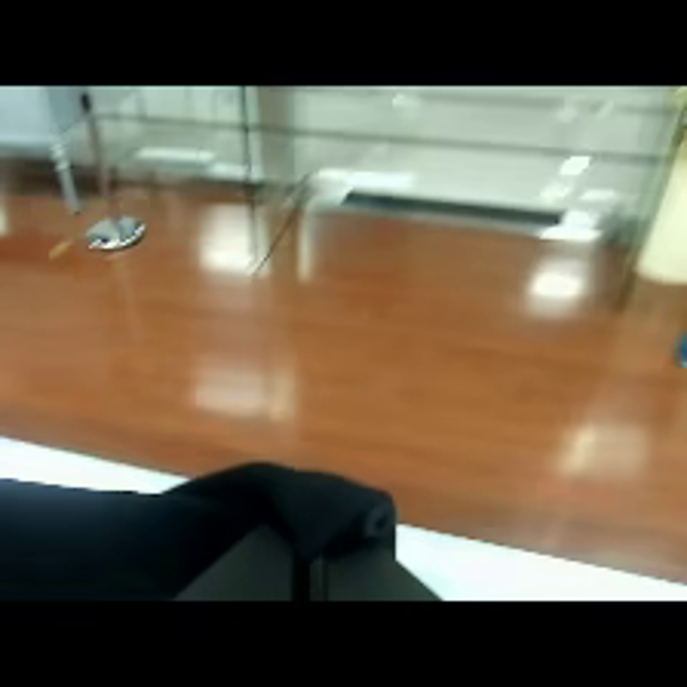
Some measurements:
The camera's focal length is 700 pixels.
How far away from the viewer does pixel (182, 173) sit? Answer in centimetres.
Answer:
185.7
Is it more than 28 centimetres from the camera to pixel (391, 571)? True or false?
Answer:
false
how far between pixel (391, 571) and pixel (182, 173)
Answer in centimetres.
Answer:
184.2
